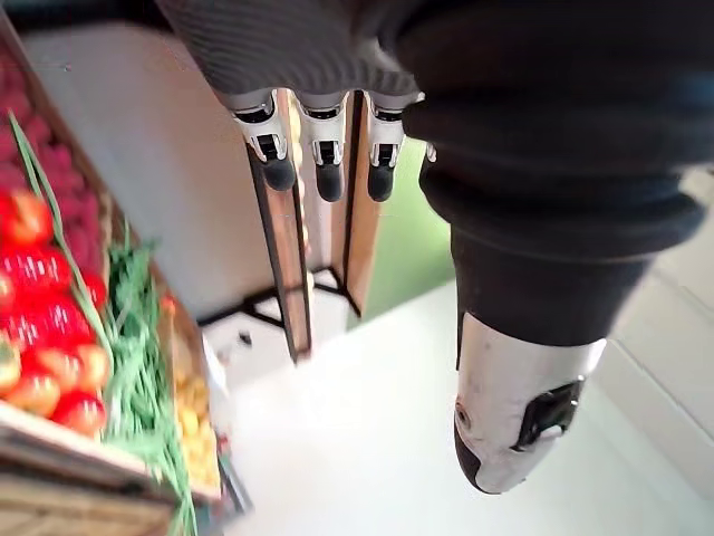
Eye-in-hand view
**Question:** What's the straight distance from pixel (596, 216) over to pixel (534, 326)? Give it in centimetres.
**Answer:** 3.0 centimetres.

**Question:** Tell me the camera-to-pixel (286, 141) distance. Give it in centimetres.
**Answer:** 15.9 centimetres.

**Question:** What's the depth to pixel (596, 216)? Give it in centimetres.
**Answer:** 5.6 centimetres.

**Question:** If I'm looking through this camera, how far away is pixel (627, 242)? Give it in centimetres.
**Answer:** 5.6 centimetres.

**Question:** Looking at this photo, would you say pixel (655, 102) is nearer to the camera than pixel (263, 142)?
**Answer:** Yep.

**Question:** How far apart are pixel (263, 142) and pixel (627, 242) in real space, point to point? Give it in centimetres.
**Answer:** 13.5 centimetres.

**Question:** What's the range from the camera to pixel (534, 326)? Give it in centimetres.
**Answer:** 7.7 centimetres.

